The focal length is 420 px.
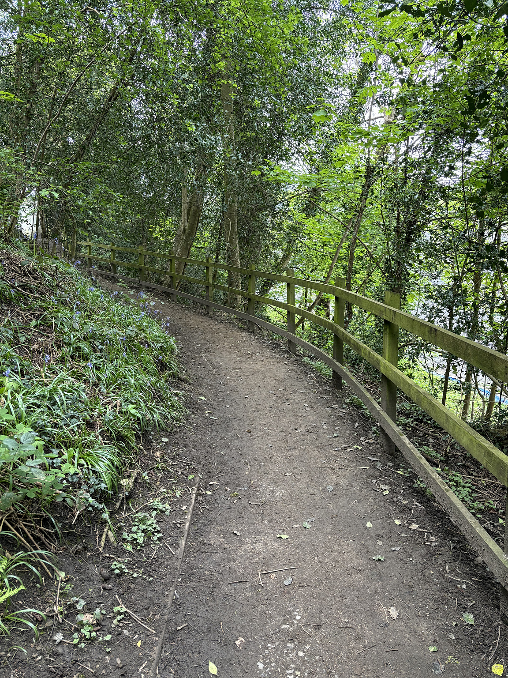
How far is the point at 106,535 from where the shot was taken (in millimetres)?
2807

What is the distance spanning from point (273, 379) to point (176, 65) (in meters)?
6.23

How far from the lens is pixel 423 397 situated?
324cm

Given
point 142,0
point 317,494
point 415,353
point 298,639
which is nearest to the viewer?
point 298,639

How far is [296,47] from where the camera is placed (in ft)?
32.8

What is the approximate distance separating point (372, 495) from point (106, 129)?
948 cm

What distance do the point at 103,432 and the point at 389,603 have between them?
8.09 ft

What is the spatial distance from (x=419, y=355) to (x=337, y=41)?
9.39m

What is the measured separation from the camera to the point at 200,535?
308cm

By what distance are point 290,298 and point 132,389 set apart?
4.02m

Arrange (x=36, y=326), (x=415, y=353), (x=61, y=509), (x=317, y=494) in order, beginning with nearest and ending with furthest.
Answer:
(x=61, y=509) < (x=317, y=494) < (x=36, y=326) < (x=415, y=353)

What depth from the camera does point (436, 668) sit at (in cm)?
210

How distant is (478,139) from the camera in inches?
192

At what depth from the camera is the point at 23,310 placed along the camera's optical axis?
4559 millimetres

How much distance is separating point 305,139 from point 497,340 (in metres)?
7.98

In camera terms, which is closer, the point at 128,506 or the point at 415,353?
the point at 128,506

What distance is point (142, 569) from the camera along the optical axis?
268 cm

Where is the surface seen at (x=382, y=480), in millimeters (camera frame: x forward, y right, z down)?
(3764, 1160, 1271)

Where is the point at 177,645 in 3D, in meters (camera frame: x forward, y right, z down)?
(2.24, -0.41, 1.64)

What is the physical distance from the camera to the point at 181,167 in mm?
9117

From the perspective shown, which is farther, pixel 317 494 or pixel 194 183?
pixel 194 183

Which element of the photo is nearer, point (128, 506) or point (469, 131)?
point (128, 506)

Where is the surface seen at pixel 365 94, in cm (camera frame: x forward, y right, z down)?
(630, 168, -368)
